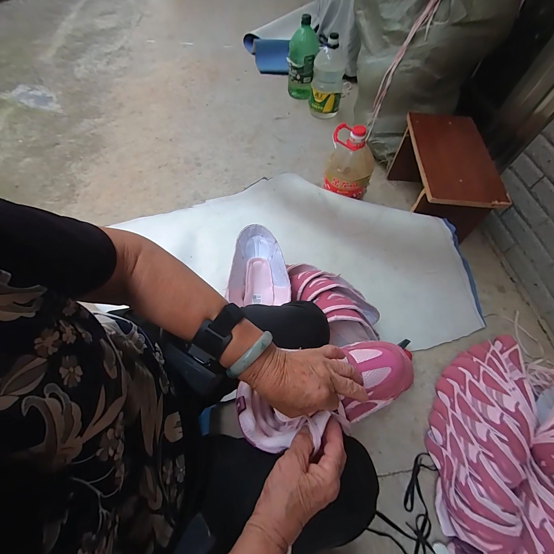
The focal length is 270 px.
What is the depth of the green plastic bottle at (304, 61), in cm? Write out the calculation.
Endpoints: (309, 14), (295, 98)
Actual span: about 47.8 cm
Span in pixels = sqrt((309 - 295)^2 + (98 - 14)^2) = 85 px
Distance = focal length * actual span / span in pixels = 270 * 47.8 / 85 = 151.8 cm
